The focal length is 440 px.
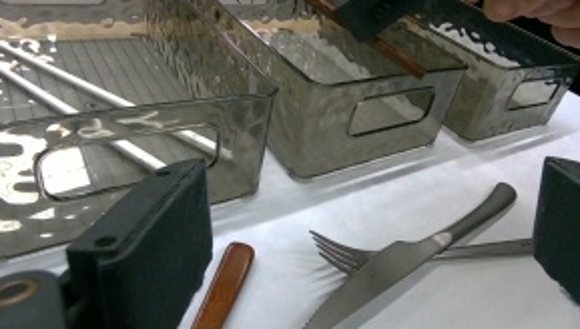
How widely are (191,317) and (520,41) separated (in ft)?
1.45

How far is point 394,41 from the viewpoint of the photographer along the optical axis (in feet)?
1.30

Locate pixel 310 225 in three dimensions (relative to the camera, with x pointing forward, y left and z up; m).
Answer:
(0.274, -0.013, -0.038)

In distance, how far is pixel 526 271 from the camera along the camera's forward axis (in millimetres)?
268

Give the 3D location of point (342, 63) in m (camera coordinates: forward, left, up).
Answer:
(0.476, -0.059, 0.112)

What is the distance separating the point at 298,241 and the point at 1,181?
0.15m

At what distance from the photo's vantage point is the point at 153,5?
0.41 m

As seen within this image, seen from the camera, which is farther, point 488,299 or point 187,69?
point 187,69

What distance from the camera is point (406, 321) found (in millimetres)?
227

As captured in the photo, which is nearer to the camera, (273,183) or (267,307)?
(267,307)

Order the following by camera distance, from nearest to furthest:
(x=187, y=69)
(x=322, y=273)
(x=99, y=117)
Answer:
1. (x=99, y=117)
2. (x=322, y=273)
3. (x=187, y=69)

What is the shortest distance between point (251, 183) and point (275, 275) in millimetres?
64

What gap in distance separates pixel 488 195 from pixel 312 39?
0.959 ft

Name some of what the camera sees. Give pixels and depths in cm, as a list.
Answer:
- fork (342, 251): 25.5 cm
- knife (386, 271): 23.8 cm

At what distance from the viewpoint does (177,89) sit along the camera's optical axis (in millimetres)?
376

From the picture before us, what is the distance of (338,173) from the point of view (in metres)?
0.32

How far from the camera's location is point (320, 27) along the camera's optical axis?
512mm

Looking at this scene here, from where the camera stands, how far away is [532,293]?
0.25 m
